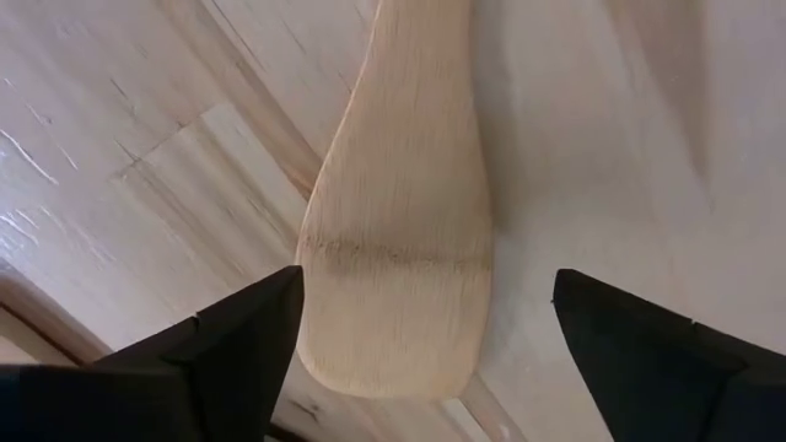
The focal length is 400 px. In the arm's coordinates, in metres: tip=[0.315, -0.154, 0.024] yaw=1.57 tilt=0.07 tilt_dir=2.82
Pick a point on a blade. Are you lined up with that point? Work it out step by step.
Blade: pixel (399, 246)
Going straight down, the gripper lands at: (429, 279)
Error right in the picture ~ -0.009 m
Error up in the picture ~ 0.011 m
Picture right, in the arm's axes = (cos(yaw), sin(yaw)) = (cos(1.57), sin(1.57)) = (0.001, 1.000)
Picture up, in the arm's axes = (-sin(yaw), cos(yaw)) = (-1.000, 0.001)
Move = error right * picture right + error up * picture up = -0.009 * (0.001, 1.000) + 0.011 * (-1.000, 0.001) = (-0.011, -0.009) m
Target = tip + move = (0.315, -0.154) + (-0.011, -0.009) = (0.304, -0.163) m
Distance to move = sqrt((-0.011)**2 + (-0.009)**2) = 0.014 m
Lined up (within 0.02 m)? 0.014 < 0.02, so yes
